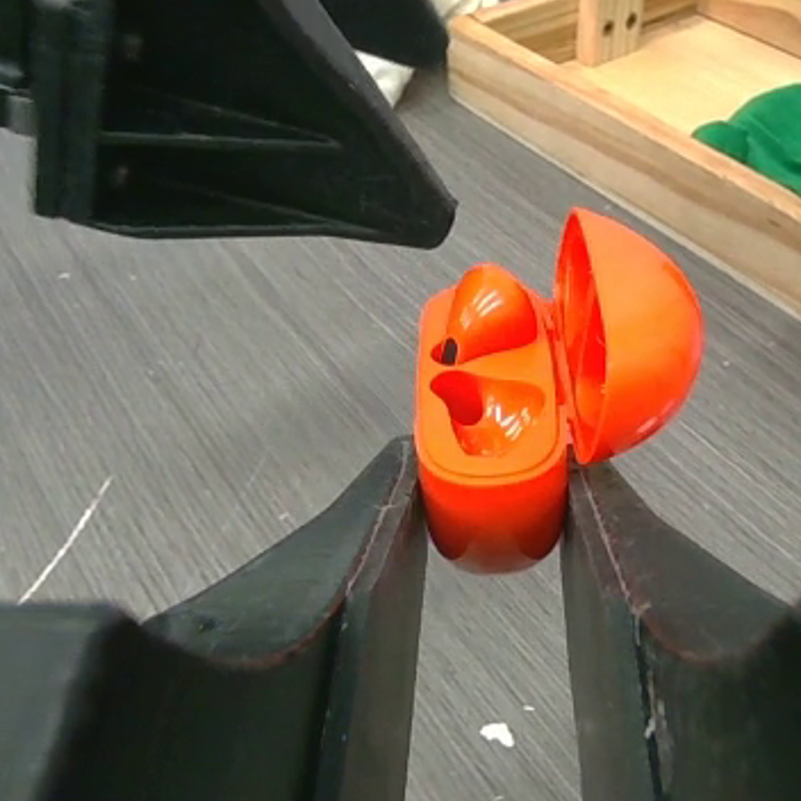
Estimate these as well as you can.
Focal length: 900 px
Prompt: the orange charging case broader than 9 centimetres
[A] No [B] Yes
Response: A

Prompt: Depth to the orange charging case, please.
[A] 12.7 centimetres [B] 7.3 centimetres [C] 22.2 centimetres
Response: A

